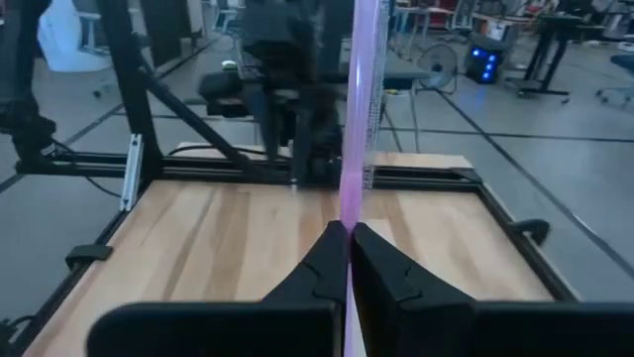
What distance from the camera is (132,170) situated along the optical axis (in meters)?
0.630

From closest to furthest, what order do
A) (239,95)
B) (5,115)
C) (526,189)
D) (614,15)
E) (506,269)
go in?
(239,95), (506,269), (5,115), (526,189), (614,15)

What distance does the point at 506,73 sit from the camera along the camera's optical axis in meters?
5.302

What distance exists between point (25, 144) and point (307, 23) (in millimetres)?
677

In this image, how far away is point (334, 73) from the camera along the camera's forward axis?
32.6 cm

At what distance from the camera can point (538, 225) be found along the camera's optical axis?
602mm

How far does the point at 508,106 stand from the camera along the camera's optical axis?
14.170 ft

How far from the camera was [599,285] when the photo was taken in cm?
176.1

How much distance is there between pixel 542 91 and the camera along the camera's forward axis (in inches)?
188.26

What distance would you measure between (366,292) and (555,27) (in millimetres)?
5818

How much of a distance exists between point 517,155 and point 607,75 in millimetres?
3904

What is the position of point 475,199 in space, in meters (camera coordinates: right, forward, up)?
(0.353, 0.725, -0.040)

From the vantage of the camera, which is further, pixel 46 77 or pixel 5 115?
pixel 46 77

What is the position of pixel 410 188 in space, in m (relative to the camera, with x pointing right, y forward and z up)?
(0.211, 0.740, -0.016)

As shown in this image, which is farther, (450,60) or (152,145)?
(450,60)

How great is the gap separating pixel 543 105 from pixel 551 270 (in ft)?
16.240

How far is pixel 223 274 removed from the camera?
50.1cm

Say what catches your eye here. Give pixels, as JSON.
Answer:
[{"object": "thin pink utensil", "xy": [354, 149]}]
